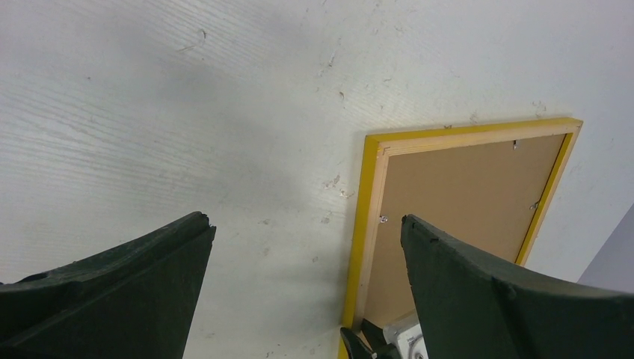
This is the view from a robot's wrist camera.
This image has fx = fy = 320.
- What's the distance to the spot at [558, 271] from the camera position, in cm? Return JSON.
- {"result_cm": 66.1}
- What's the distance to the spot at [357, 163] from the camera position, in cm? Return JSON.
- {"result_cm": 31.0}
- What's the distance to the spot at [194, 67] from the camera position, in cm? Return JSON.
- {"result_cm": 21.5}
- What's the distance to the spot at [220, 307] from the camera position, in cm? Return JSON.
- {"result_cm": 30.9}
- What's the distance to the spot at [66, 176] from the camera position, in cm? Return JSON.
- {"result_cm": 20.8}
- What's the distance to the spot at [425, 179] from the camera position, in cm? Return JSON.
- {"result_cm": 34.7}
